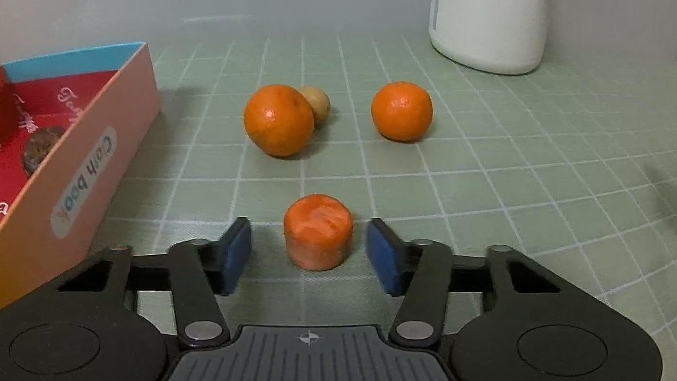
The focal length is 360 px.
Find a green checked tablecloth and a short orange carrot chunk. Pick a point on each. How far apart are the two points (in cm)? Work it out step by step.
Green checked tablecloth: pixel (479, 192), depth ≈ 18.6 cm
Short orange carrot chunk: pixel (318, 238), depth ≈ 14.1 cm
Gap in the image plane ≈ 9.2 cm
Depth gap = 18.6 − 14.1 = 4.5 cm
Total distance = √(gap in the image plane² + depth gap²) = √(9.2² + 4.5²) = 10.2 cm
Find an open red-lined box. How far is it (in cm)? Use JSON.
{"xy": [83, 163], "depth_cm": 15.3}
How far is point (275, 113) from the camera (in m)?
0.20
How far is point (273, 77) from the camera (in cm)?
30.2
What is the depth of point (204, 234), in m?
0.17
